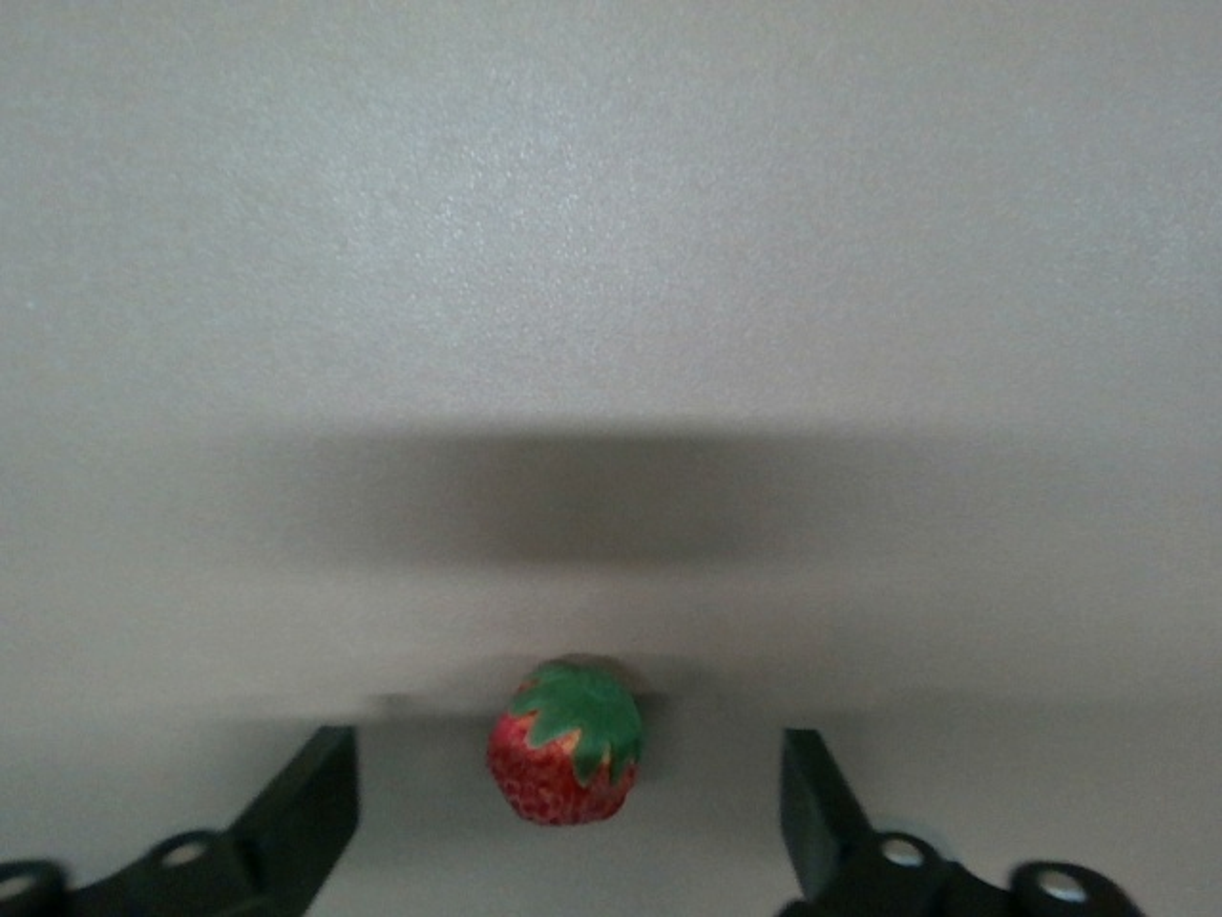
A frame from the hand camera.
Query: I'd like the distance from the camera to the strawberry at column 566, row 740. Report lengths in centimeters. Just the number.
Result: 14.2
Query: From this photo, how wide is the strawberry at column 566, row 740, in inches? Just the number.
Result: 1.2
